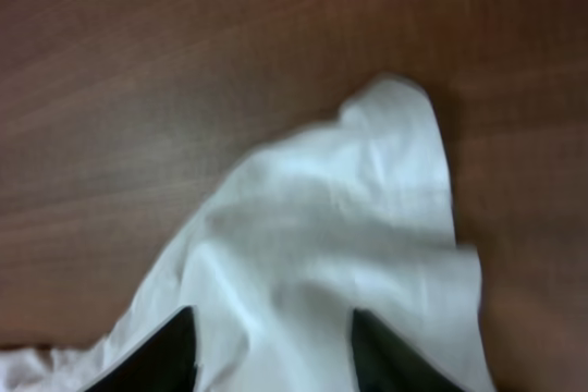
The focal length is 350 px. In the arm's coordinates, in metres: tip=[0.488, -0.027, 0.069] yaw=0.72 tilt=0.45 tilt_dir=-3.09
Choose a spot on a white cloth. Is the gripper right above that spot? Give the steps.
White cloth: at (318, 239)
Where the gripper would land: (333, 255)
Error right in the image ≈ -0.008 m
Error up in the image ≈ 0.007 m
Image right, in the arm's axes = (cos(yaw), sin(yaw)) = (cos(0.72), sin(0.72)) = (0.752, 0.659)
Image up, in the arm's axes = (-sin(yaw), cos(yaw)) = (-0.659, 0.752)
Move = error right × image right + error up × image up = -0.008 × (0.752, 0.659) + 0.007 × (-0.659, 0.752) = (-0.011, 0.000) m
Target = tip + move = (0.488, -0.027) + (-0.011, 0.000) = (0.477, -0.027) m
Distance to move = √((-0.011)² + 0.000²) = 0.011 m
Lined up (within 0.02 m)? 0.011 < 0.02, so yes
